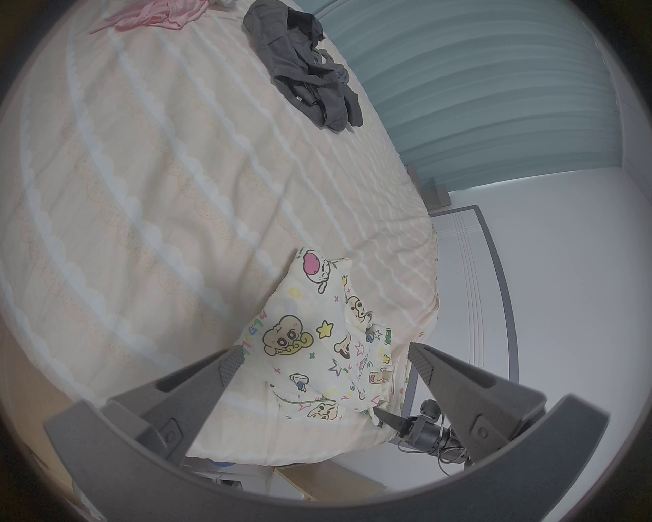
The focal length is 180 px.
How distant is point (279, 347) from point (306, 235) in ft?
0.536

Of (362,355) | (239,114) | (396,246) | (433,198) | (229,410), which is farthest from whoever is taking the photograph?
(433,198)

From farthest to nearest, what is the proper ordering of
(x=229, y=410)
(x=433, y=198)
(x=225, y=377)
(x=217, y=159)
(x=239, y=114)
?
1. (x=433, y=198)
2. (x=239, y=114)
3. (x=217, y=159)
4. (x=229, y=410)
5. (x=225, y=377)

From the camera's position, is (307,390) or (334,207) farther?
(334,207)

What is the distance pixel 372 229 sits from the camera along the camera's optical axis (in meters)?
0.446

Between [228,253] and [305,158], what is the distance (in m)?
0.216

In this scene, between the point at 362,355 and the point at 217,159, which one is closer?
the point at 217,159

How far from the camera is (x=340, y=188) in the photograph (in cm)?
36.0

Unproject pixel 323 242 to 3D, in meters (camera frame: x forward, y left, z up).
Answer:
(0.291, 0.003, 0.032)

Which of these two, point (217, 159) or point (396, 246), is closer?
point (217, 159)

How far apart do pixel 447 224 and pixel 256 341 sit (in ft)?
4.498

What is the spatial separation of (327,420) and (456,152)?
5.857ft

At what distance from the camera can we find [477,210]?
1.005 meters

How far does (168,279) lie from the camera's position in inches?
4.79

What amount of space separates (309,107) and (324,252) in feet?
1.019

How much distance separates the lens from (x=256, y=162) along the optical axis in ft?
0.670

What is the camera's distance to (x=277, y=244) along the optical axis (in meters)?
0.222

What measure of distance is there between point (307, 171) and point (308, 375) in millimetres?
299

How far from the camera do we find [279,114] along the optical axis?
0.245 metres

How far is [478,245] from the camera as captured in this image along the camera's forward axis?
84.9 cm

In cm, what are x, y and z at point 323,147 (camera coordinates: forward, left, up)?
(33.1, 0.4, 23.9)

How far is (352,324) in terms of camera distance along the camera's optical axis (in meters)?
0.274

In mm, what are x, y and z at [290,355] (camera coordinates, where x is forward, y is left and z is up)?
(162, 35, -94)
